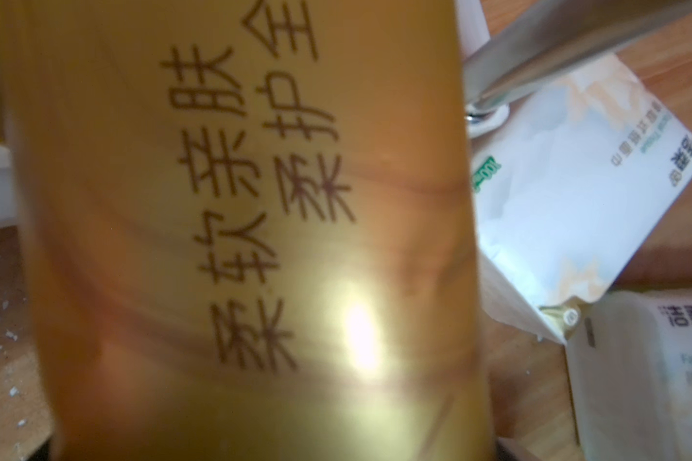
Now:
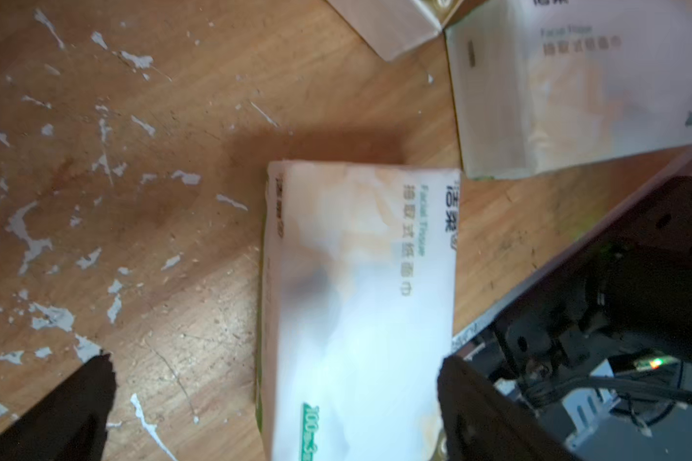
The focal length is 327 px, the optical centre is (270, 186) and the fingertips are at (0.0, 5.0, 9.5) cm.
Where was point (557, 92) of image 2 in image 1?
out of view
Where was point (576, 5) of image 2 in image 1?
out of view
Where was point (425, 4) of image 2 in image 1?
[549, 318]
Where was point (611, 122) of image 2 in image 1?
out of view
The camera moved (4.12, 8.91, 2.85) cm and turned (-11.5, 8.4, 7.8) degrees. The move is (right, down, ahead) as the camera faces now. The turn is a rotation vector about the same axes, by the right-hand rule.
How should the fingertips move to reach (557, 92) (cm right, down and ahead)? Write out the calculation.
Same point in image 1: out of view, so can't triangulate
Depth by eye ~ 17.0 cm
Right of the camera ~ 15.0 cm
Down from the camera ~ -4.6 cm
From the fingertips = (right, down, depth) - fingertips = (15.0, -4.6, 17.0) - (0.0, 5.0, 9.5) = (15.0, -9.6, 7.5) cm
Between the fingers? no
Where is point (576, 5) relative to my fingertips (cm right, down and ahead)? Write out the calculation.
Same point in image 1: out of view, so can't triangulate
Depth by eye ~ 17.1 cm
Right of the camera ~ 16.1 cm
Down from the camera ~ -8.9 cm
From the fingertips = (right, down, depth) - fingertips = (16.1, -8.9, 17.1) - (0.0, 5.0, 9.5) = (16.1, -13.9, 7.6) cm
Between the fingers? no
